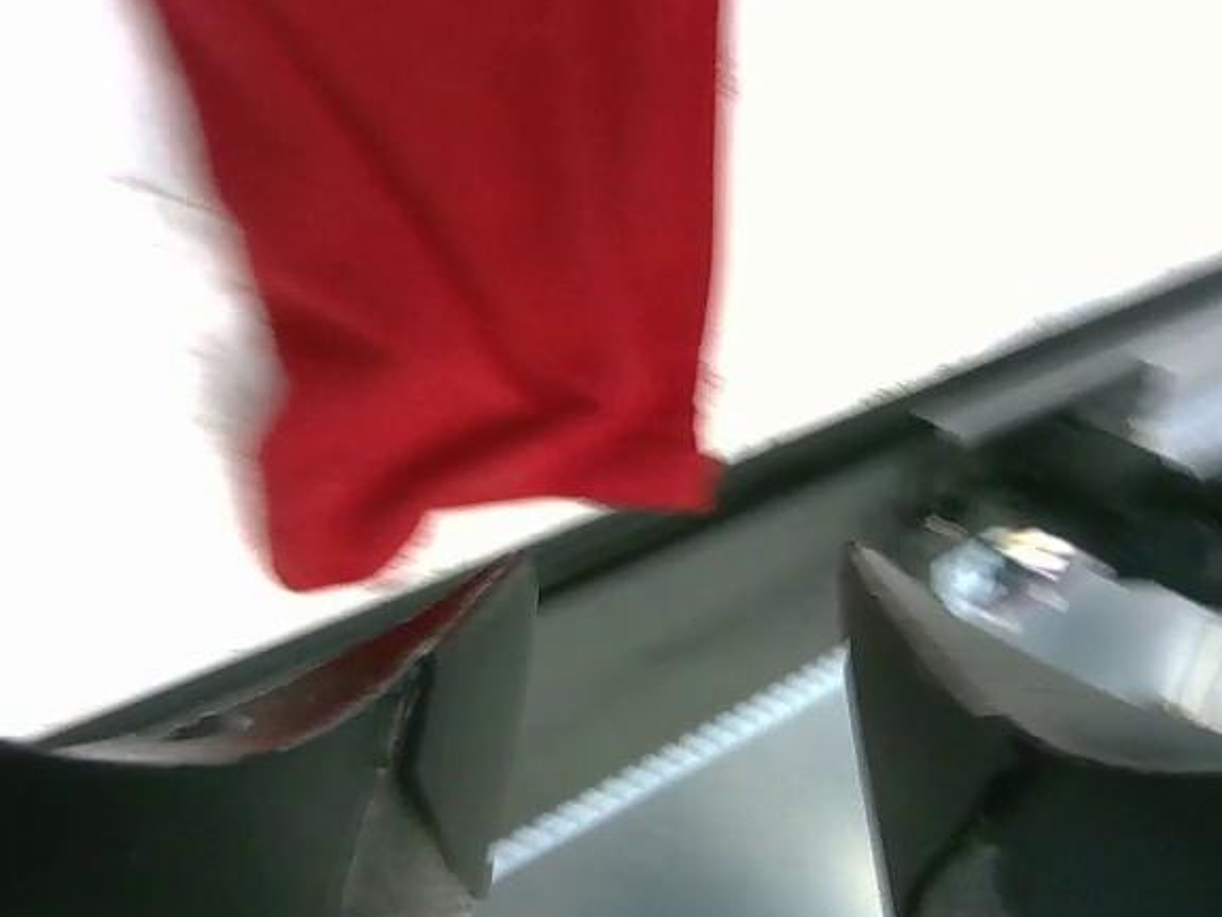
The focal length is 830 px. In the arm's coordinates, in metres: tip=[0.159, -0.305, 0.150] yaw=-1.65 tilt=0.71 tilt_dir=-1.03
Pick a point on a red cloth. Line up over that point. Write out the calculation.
Red cloth: pixel (459, 145)
Spot straight below the gripper: (429, 360)
Offset right in the image ≈ 0.016 m
Offset up in the image ≈ 0.059 m
Image right, in the arm's axes = (cos(yaw), sin(yaw)) = (cos(-1.65), sin(-1.65)) = (-0.079, -0.997)
Image up, in the arm's axes = (-sin(yaw), cos(yaw)) = (0.997, -0.079)
Move = offset right × image right + offset up × image up = 0.016 × (-0.079, -0.997) + 0.059 × (0.997, -0.079) = (0.058, -0.021) m
Target = tip + move = (0.159, -0.305) + (0.058, -0.021) = (0.217, -0.326) m
Distance to move = √(0.058² + (-0.021)²) = 0.062 m
Lined up before the move (within 0.02 m)? 0.062 ≥ 0.02, so no
